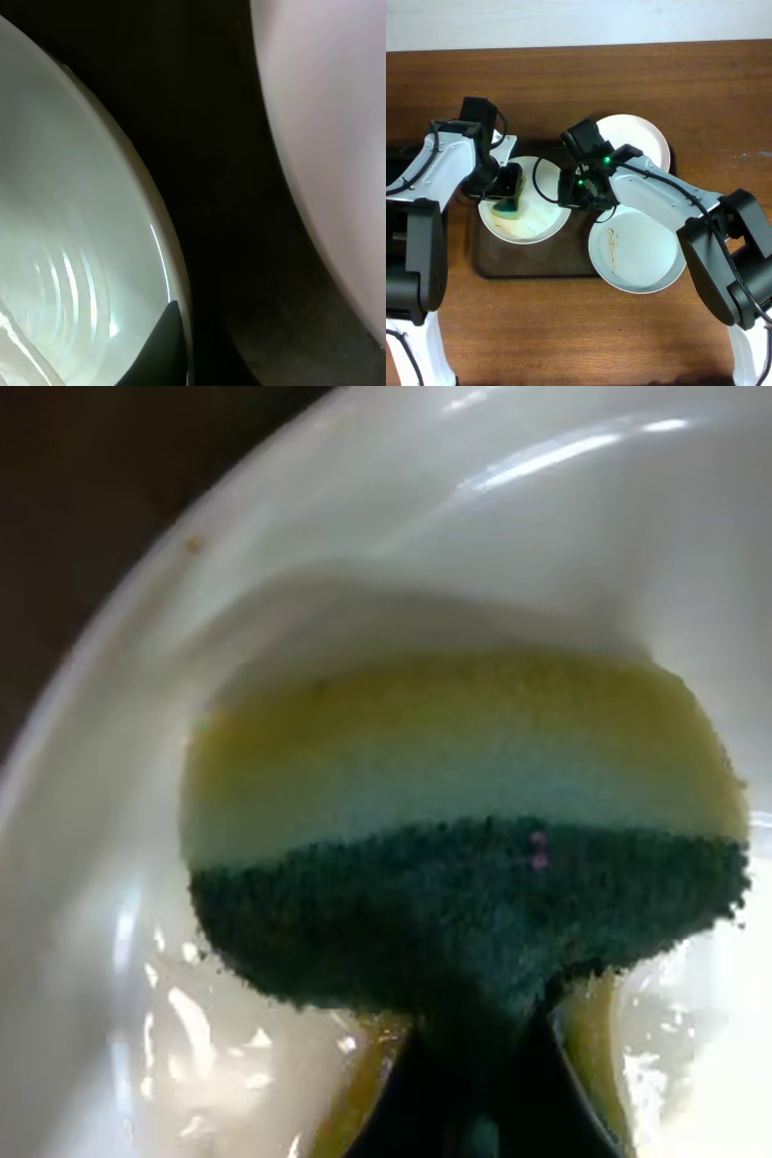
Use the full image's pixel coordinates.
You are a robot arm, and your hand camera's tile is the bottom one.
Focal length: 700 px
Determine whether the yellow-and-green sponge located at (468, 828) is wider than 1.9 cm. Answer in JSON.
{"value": true}
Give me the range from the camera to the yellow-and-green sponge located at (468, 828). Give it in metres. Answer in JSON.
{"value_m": 0.081}
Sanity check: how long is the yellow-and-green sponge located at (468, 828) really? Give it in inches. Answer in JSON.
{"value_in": 3.0}
